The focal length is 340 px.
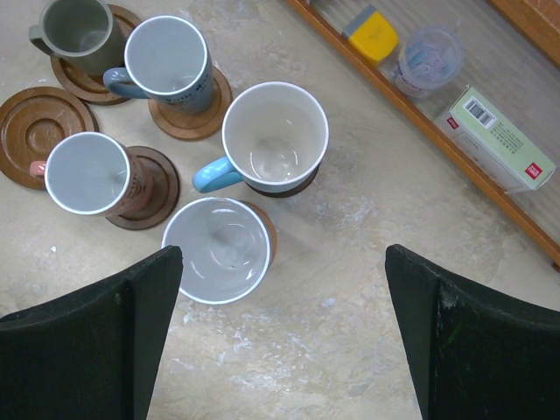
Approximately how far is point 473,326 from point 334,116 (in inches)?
13.00

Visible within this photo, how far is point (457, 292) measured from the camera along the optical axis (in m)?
0.09

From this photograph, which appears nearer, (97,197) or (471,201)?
(97,197)

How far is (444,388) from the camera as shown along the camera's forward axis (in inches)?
3.77

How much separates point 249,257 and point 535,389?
301 mm

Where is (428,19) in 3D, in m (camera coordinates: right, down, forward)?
(0.164, -0.224, 0.390)

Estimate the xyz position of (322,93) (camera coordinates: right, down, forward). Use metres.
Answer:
(0.041, -0.135, 0.383)

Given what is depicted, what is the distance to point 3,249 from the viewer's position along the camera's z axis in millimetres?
359

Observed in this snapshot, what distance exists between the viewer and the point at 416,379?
0.12m

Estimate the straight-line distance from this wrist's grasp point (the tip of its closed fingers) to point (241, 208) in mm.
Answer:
125

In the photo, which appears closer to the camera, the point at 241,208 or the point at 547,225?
the point at 241,208

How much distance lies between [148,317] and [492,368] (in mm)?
99

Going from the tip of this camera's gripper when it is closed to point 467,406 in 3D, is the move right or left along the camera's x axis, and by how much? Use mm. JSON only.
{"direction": "right", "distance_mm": 46}

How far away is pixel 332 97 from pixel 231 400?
34.4 cm

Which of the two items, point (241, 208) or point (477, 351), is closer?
point (477, 351)

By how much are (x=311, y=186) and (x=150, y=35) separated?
0.21m

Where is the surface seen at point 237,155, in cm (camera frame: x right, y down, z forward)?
(-4.3, -5.3, 30.6)

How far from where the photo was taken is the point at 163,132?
0.37 metres

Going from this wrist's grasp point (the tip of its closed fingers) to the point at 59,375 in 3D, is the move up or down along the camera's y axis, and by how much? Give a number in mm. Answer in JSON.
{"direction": "down", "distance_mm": 17}

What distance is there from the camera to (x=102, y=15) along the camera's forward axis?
336mm

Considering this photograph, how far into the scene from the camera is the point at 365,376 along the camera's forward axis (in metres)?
0.36

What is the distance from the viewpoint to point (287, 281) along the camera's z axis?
368 mm

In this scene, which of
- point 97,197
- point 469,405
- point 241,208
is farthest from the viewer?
point 97,197

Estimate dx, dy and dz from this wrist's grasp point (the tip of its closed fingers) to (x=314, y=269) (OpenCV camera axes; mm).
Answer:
(32, 43, 220)

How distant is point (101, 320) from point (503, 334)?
0.09 m

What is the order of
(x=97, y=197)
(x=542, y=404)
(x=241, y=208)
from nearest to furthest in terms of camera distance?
1. (x=542, y=404)
2. (x=241, y=208)
3. (x=97, y=197)

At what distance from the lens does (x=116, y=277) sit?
10.5 centimetres
